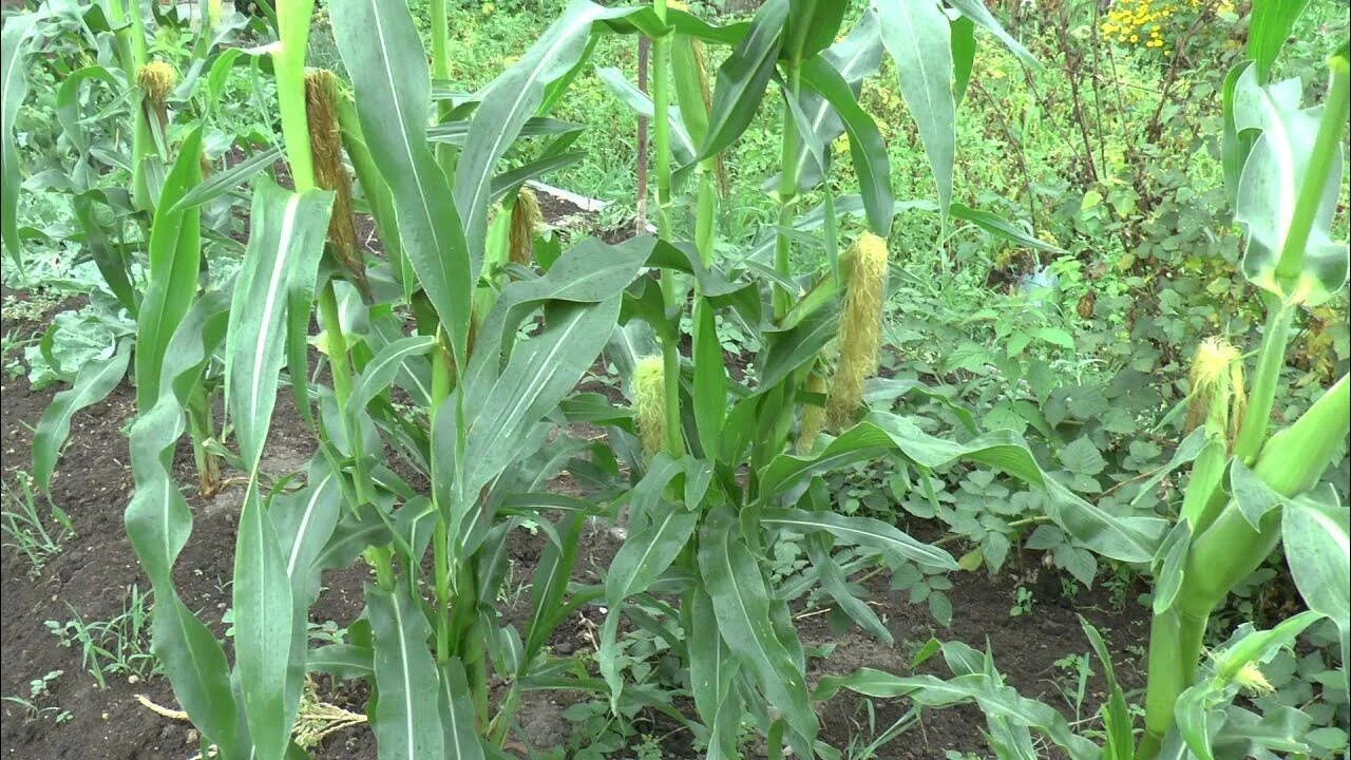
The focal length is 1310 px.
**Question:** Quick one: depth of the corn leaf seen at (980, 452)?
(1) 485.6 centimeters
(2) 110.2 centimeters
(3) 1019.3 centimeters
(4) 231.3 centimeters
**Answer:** 2

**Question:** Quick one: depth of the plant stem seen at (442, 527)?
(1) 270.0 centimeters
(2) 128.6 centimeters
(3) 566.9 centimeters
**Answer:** 2

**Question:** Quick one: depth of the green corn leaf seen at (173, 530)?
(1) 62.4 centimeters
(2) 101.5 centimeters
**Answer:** 2

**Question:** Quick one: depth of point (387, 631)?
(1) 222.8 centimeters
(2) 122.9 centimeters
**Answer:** 2

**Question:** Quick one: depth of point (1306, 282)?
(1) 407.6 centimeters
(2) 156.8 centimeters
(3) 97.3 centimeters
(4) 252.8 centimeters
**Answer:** 3

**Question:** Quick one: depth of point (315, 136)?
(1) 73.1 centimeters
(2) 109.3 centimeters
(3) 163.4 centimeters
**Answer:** 2

